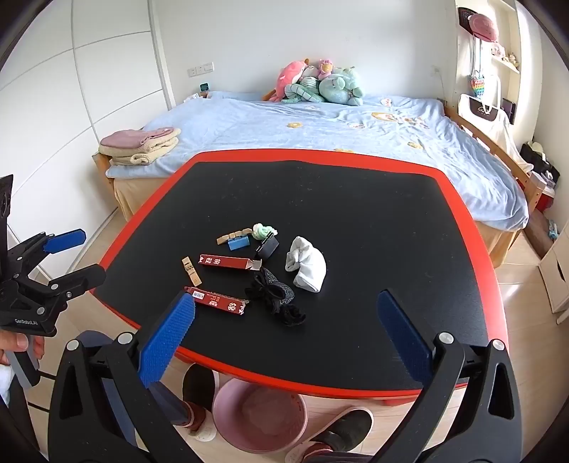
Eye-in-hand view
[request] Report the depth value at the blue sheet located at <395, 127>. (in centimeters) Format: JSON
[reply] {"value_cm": 85.7}
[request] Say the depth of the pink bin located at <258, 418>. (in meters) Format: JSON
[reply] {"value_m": 0.445}
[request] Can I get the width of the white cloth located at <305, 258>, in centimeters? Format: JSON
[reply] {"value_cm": 5.5}
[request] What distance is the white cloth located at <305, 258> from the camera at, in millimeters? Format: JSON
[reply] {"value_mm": 265}
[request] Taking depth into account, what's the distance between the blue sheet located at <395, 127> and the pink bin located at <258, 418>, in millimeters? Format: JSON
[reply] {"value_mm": 1250}
